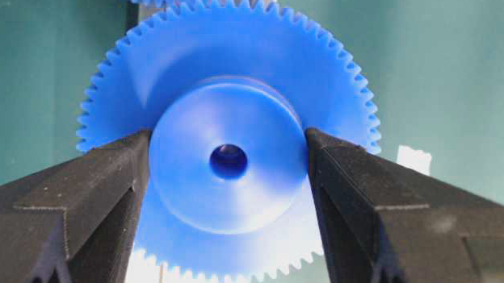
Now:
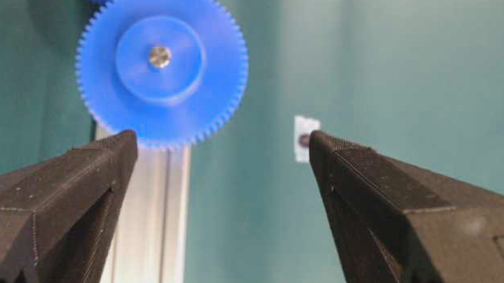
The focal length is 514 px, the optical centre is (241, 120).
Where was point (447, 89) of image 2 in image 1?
out of view
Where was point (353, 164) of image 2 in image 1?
on the gripper
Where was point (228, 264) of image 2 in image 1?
out of view
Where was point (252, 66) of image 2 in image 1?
hidden
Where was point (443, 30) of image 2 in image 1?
out of view
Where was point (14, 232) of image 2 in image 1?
on the gripper
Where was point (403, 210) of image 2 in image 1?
on the gripper
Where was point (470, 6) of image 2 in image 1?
out of view
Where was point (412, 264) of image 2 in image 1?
on the gripper
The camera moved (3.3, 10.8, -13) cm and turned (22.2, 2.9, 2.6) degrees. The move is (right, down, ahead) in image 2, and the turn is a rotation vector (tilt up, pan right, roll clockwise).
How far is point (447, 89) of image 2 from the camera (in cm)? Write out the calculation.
In image 1: out of view, so can't triangulate
Depth: about 38.4 cm
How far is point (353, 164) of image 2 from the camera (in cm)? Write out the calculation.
In image 1: it moves with the camera, so can't triangulate
Depth: about 12.6 cm
